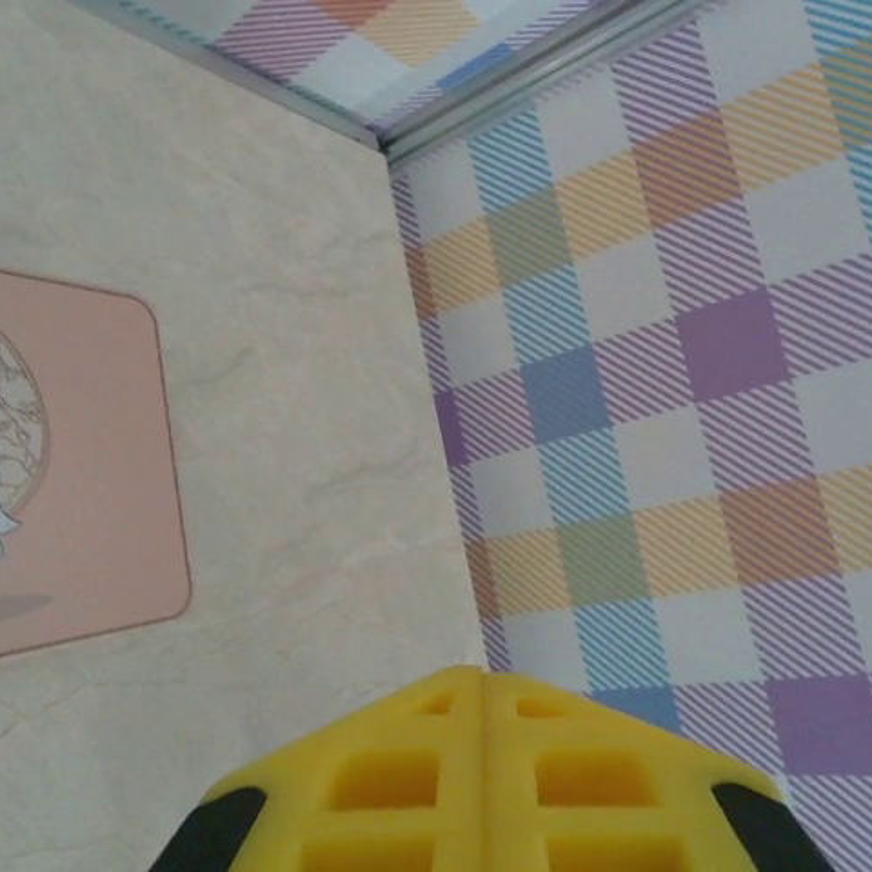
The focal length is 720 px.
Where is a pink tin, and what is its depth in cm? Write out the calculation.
Location: (93, 456)
Endpoints: (50, 280), (50, 644)
Span in the image = 644 - 280 = 364 px
Physical span ≈ 17.3 cm
Distance = focal length * physical span / span in the image = 720 * 17.3 / 364 = 34.2 cm
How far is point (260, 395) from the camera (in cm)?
56.1
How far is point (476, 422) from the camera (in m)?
0.81
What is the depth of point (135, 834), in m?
0.40
